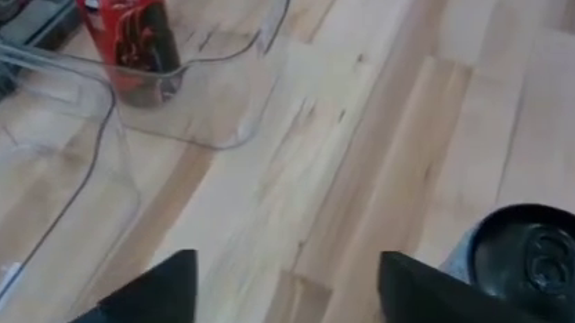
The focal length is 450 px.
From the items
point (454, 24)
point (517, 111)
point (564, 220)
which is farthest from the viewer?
point (454, 24)

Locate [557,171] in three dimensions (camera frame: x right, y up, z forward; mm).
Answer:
(214, -9, 375)

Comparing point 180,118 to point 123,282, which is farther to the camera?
point 180,118

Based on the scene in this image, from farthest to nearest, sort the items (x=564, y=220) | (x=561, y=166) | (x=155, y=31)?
(x=561, y=166)
(x=155, y=31)
(x=564, y=220)

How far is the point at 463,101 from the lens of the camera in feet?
1.379

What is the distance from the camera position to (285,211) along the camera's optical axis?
1.151 feet

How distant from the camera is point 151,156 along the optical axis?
1.250 ft

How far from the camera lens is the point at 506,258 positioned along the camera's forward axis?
16.4 centimetres

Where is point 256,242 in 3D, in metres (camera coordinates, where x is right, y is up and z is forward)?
(-0.024, -0.061, 0.335)

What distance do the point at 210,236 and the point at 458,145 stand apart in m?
0.220

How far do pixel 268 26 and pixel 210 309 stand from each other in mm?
304

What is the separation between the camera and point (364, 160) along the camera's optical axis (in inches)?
15.00

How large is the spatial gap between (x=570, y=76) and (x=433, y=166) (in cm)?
17.3

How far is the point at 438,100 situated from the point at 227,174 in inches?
8.01

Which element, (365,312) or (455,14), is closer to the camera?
(365,312)

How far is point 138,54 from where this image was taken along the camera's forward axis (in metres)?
0.354

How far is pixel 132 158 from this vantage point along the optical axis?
380mm

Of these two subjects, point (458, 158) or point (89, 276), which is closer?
point (89, 276)

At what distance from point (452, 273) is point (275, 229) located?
184mm

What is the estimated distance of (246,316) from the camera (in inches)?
11.86

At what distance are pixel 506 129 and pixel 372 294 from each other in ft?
0.644

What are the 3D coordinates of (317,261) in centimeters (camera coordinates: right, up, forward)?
(2.1, -7.3, 32.6)

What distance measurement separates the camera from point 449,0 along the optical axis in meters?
0.508
